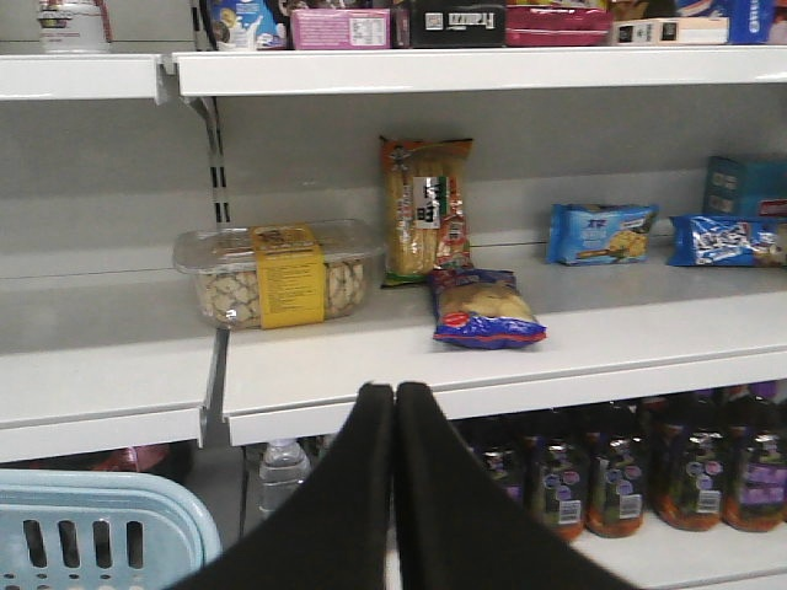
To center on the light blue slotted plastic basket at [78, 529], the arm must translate left.
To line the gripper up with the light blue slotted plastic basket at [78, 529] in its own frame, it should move 16.0 cm to the left and 16.4 cm down.
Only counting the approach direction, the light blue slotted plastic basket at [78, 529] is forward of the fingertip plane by 14.8 cm.
